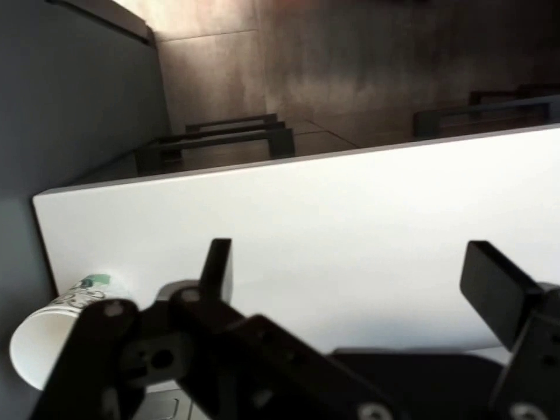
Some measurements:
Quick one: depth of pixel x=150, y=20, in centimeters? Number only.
118.2

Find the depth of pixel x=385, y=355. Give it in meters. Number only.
0.097

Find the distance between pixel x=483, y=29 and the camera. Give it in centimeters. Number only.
124.3

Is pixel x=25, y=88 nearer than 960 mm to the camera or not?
yes

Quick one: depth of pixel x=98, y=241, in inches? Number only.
19.2

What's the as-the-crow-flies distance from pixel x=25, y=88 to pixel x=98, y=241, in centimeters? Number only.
19.6

